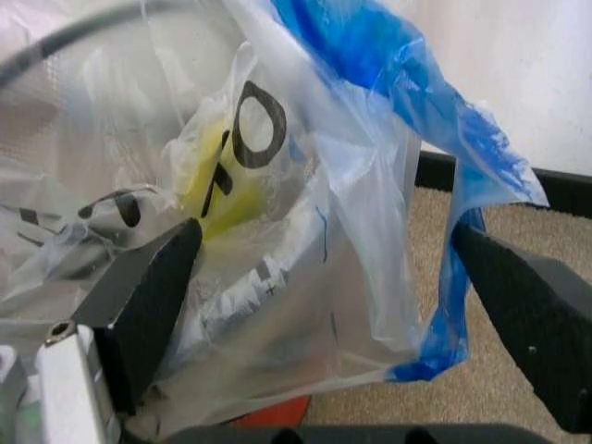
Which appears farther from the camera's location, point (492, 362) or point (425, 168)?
point (425, 168)

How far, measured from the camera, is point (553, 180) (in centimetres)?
41.4

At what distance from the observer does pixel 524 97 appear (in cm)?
37.5

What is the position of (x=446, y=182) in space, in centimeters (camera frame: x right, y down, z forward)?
(24.4, -5.1, 47.3)

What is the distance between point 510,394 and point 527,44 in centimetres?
29.8

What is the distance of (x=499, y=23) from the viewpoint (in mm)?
343

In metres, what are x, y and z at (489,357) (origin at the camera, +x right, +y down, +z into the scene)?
(0.227, 0.114, 0.342)

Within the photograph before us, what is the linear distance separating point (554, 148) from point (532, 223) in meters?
0.083

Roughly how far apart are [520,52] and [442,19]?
94mm

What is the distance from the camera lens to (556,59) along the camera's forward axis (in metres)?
0.344

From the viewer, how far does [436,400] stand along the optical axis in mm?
324

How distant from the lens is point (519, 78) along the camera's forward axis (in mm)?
366

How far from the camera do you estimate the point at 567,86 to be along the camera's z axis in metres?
0.354

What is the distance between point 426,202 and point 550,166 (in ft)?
0.529

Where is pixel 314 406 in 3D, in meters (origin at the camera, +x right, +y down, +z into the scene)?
(0.025, 0.152, 0.337)

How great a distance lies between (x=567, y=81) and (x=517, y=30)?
7.8 cm

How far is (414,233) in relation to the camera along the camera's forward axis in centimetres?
44.6

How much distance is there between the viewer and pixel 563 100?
0.362 metres
